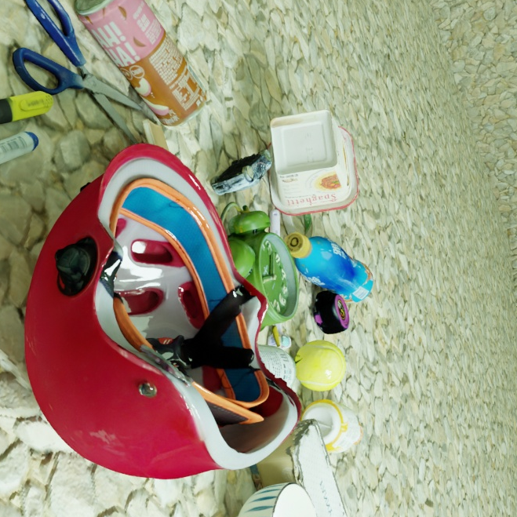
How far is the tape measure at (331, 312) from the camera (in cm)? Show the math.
Endpoints: (329, 290), (329, 334)
Actual size ≈ 6.2 cm
Size in pixels = 334 − 290 = 44 px
Focal length ≈ 720 px
Distance from the camera = focal length × actual size ÷ size in pixels = 720 × 6.2 ÷ 44 = 101.5 cm
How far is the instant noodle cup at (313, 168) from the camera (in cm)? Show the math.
Endpoints: (313, 111), (313, 212)
Actual size ≈ 12.9 cm
Size in pixels = 212 − 111 = 101 px
Distance from the camera = focal length × actual size ÷ size in pixels = 720 × 12.9 ÷ 101 = 92.0 cm
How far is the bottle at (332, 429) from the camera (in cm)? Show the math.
Endpoints: (315, 401), (351, 447)
Actual size ≈ 7.5 cm
Size in pixels = √((351 − 315)² + (447 − 401)²) = 58 px
Distance from the camera = focal length × actual size ÷ size in pixels = 720 × 7.5 ÷ 58 = 93.1 cm
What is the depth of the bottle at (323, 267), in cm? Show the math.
Endpoints: (284, 240), (372, 287)
Actual size ≈ 13.9 cm
Size in pixels = √((372 − 284)² + (287 − 240)²) = 100 px
Distance from the camera = focal length × actual size ÷ size in pixels = 720 × 13.9 ÷ 100 = 100.1 cm
